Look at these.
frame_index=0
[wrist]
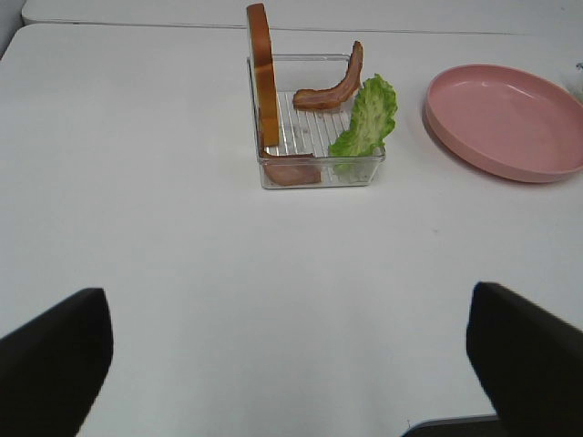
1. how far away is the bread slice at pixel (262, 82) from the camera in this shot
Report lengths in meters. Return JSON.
{"value_m": 0.457}
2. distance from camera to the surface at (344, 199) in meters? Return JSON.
{"value_m": 0.484}
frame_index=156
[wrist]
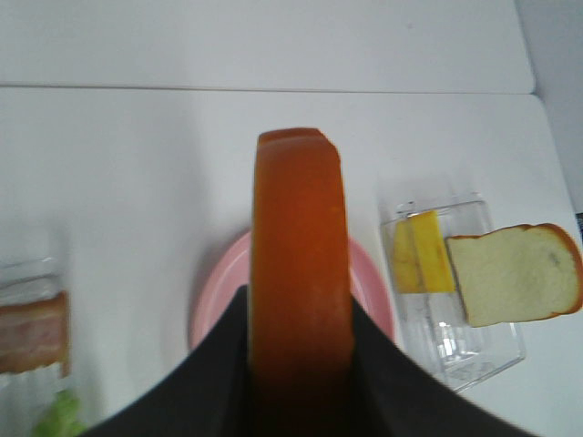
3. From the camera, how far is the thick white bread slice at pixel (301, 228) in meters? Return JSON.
{"value_m": 0.082}
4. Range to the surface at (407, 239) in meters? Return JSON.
{"value_m": 0.479}
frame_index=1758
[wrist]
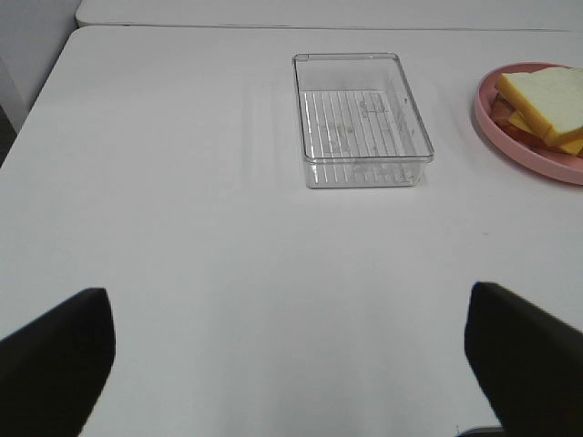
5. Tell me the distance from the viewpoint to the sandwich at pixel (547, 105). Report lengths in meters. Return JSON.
{"value_m": 0.516}
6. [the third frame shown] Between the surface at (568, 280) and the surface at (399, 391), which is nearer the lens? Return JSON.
{"value": "surface at (399, 391)"}
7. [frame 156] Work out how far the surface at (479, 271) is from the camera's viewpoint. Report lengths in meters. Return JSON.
{"value_m": 0.528}
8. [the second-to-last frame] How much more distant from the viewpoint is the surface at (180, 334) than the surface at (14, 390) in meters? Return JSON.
{"value_m": 0.065}
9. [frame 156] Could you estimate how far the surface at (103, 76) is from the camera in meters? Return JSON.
{"value_m": 0.395}
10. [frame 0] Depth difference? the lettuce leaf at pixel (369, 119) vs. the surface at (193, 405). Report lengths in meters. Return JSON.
{"value_m": 0.159}
